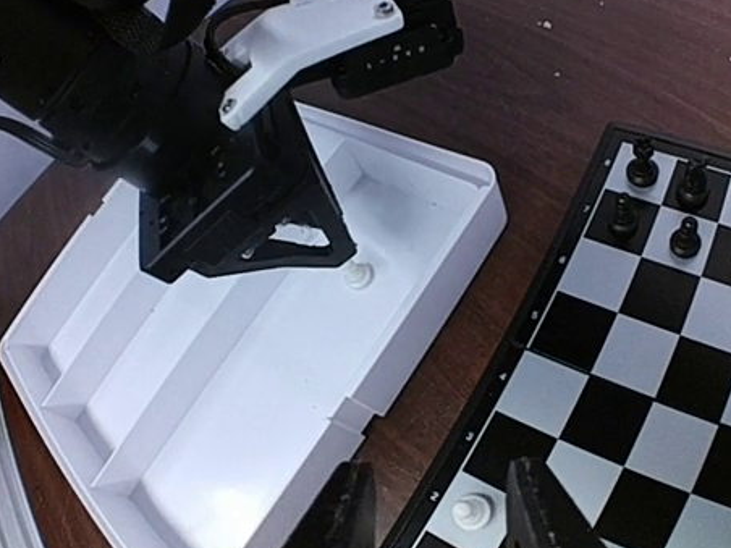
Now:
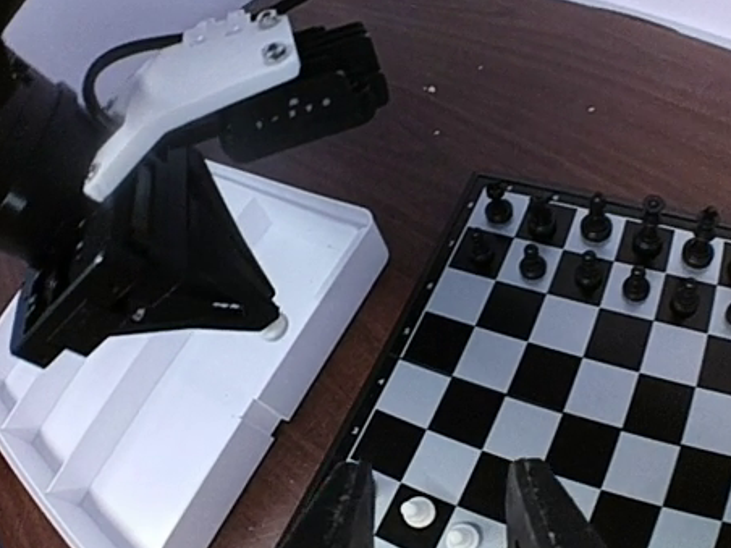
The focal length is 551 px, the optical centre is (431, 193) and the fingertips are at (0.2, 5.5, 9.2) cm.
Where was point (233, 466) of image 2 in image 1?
[317, 472]
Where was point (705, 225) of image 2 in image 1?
out of view
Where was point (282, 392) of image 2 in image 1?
[379, 386]
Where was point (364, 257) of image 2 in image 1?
[484, 221]
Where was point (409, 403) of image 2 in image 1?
[536, 405]
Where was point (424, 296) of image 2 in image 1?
[556, 272]
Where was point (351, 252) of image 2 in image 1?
[472, 215]
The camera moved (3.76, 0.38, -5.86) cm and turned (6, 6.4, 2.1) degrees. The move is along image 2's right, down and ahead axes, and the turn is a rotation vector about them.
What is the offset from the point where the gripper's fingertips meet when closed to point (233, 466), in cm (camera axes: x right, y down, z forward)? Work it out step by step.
In image 1: (317, 472)
Lens distortion: too large to triangulate
Depth ≈ 26.7 cm
Right of the camera ≈ -11.0 cm
Down from the camera ≈ 15.2 cm
From the fingertips = (right, down, depth) − fingertips = (-11.0, 15.2, 26.7) − (0.2, 5.5, 9.2) = (-11.2, 9.7, 17.5) cm
Between the fingers? no
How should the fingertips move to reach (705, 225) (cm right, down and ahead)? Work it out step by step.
In image 1: out of view, so can't triangulate
Depth ≈ 26.8 cm
Right of the camera ≈ 14.6 cm
Down from the camera ≈ 1.7 cm
From the fingertips = (right, down, depth) − fingertips = (14.6, 1.7, 26.8) − (0.2, 5.5, 9.2) = (14.4, -3.8, 17.6) cm
Between the fingers? no
